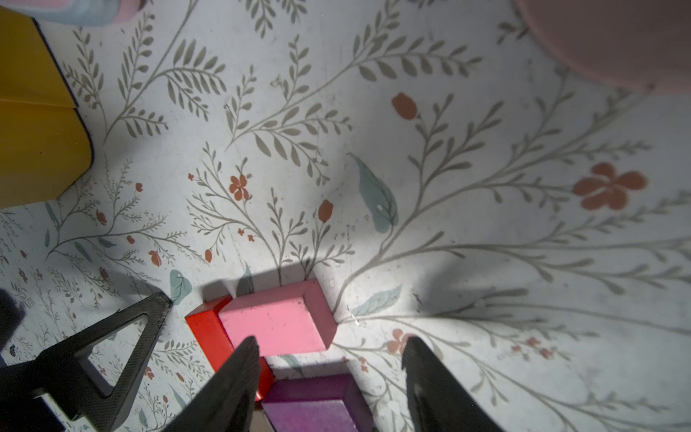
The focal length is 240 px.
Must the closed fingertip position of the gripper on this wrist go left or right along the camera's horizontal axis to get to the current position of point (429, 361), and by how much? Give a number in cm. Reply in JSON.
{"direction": "right", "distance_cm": 3.0}

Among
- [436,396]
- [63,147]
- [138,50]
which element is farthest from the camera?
[63,147]

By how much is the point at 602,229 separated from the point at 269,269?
13.6cm

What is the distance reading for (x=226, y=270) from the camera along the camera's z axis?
0.15 metres

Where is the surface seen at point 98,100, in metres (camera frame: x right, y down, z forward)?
(-0.143, -0.062, 0.145)

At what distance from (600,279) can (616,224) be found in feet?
0.06

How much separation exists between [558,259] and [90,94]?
9.73 inches

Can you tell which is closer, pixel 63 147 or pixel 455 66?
pixel 455 66

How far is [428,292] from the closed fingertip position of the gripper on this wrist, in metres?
0.04

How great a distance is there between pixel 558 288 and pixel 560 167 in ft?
0.13

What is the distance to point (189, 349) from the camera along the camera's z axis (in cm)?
18.6

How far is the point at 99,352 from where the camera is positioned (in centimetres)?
25.3

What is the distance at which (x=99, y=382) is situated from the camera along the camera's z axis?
0.16m

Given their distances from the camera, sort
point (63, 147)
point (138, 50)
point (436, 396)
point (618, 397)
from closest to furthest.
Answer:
point (436, 396) → point (618, 397) → point (138, 50) → point (63, 147)

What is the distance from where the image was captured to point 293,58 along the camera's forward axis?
0.10 metres

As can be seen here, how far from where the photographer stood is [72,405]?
0.15 metres

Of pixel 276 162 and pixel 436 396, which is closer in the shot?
pixel 436 396

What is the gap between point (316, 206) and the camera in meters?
0.11

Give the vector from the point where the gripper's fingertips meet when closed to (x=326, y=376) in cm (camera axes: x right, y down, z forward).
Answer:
(-0.6, 3.7, 4.3)

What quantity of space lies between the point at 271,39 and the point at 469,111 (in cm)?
8.1

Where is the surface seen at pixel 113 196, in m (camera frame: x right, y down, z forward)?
(-0.152, -0.010, 0.166)

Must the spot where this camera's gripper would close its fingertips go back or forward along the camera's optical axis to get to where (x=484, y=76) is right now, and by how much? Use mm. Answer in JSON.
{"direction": "back", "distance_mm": 18}

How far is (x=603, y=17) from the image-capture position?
2.39 inches

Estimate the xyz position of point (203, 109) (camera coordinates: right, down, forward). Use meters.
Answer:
(-0.065, -0.047, 0.120)

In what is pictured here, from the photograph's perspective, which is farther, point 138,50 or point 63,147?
point 63,147

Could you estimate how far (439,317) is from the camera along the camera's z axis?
0.342 ft
